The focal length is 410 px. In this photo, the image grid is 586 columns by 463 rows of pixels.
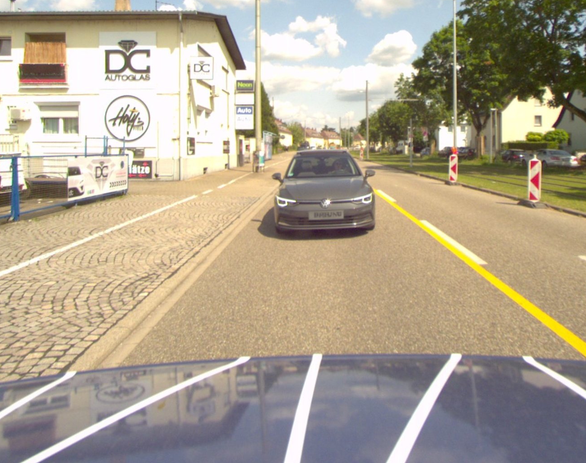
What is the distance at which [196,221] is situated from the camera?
9348mm

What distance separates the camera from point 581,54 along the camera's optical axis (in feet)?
72.9

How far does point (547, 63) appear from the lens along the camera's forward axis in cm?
2101

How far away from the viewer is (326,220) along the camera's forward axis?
6.79m

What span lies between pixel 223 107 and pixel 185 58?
7.07 m

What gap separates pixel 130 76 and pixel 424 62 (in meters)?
29.6

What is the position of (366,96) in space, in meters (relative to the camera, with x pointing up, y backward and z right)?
(17.16, -49.65, 9.58)

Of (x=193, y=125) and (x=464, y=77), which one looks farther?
(x=464, y=77)

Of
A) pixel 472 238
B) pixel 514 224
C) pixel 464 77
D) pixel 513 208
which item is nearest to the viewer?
pixel 472 238

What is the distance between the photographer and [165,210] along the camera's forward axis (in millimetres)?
10878

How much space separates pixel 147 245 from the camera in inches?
284

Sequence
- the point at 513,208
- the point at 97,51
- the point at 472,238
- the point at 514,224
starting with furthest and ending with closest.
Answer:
the point at 97,51 → the point at 513,208 → the point at 514,224 → the point at 472,238

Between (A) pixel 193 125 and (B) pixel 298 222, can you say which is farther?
(A) pixel 193 125

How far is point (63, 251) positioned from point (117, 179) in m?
5.87

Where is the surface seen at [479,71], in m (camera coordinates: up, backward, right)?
(14.47, -34.39, 17.12)

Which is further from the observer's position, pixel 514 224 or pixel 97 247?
pixel 514 224

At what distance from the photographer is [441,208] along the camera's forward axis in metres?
10.5

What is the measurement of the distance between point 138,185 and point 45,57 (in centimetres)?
685

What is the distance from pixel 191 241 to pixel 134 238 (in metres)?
1.13

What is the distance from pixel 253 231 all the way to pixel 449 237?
377 cm

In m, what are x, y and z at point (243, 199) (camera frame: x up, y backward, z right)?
(1.06, -13.13, -1.51)

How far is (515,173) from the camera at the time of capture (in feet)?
75.1

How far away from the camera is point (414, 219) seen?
29.1 feet
